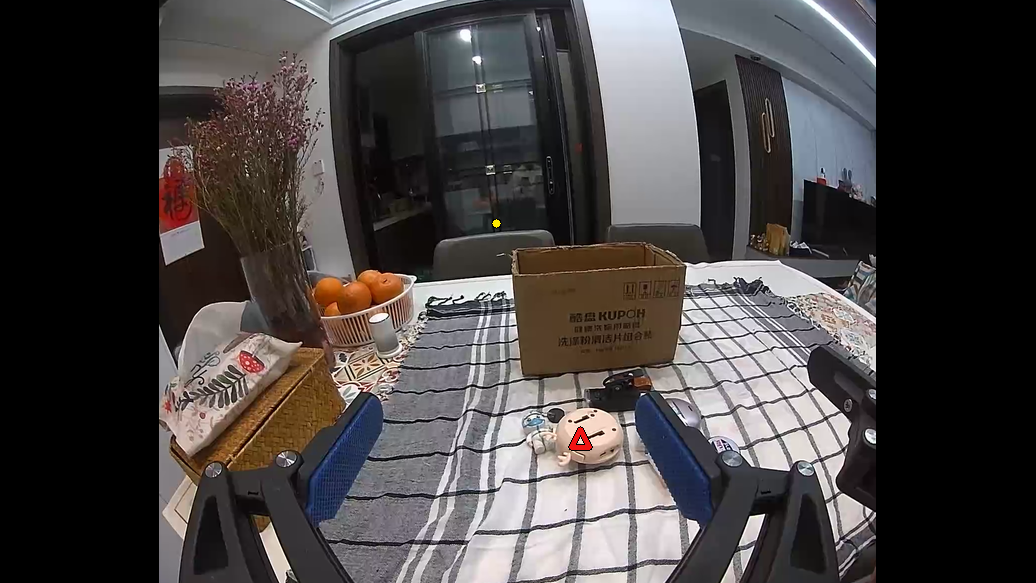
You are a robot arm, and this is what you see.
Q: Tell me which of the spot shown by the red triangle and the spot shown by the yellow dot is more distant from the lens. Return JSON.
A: {"answer": "spot shown by the yellow dot"}
